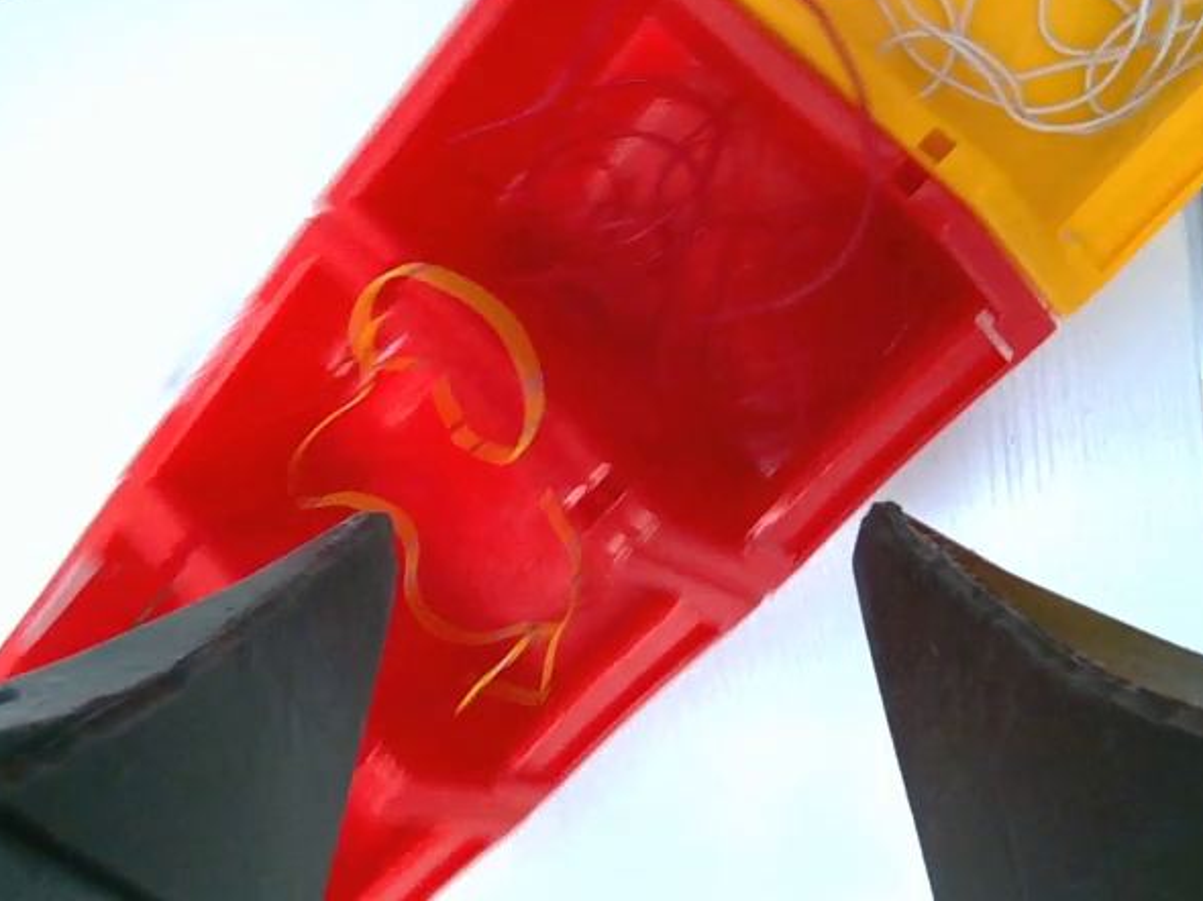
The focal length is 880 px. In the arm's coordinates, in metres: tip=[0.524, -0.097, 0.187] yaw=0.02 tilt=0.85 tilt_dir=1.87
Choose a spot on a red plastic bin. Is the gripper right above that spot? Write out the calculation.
Red plastic bin: pixel (633, 308)
Going straight down, the gripper lands at: (767, 436)
Error right in the image ≈ -0.048 m
Error up in the image ≈ 0.045 m
Image right, in the arm's axes = (cos(yaw), sin(yaw)) = (cos(0.02), sin(0.02)) = (1.000, 0.020)
Image up, in the arm's axes = (-sin(yaw), cos(yaw)) = (-0.020, 1.000)
Move = error right × image right + error up × image up = -0.048 × (1.000, 0.020) + 0.045 × (-0.020, 1.000) = (-0.049, 0.044) m
Goal = tip + move = (0.524, -0.097) + (-0.049, 0.044) = (0.475, -0.053) m
Distance to move = √((-0.049)² + 0.044²) = 0.066 m
Lined up (within 0.02 m)? 0.066 ≥ 0.02, so no
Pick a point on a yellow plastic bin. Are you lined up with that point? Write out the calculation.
Yellow plastic bin: pixel (1083, 54)
Going straight down, the gripper lands at: (767, 436)
Error right in the image ≈ 0.095 m
Error up in the image ≈ 0.119 m
Image right, in the arm's axes = (cos(yaw), sin(yaw)) = (cos(0.02), sin(0.02)) = (1.000, 0.020)
Image up, in the arm's axes = (-sin(yaw), cos(yaw)) = (-0.020, 1.000)
Move = error right × image right + error up × image up = 0.095 × (1.000, 0.020) + 0.119 × (-0.020, 1.000) = (0.093, 0.121) m
Goal = tip + move = (0.524, -0.097) + (0.093, 0.121) = (0.617, 0.024) m
Distance to move = √(0.093² + 0.121²) = 0.153 m
Lined up (within 0.02 m)? 0.153 ≥ 0.02, so no
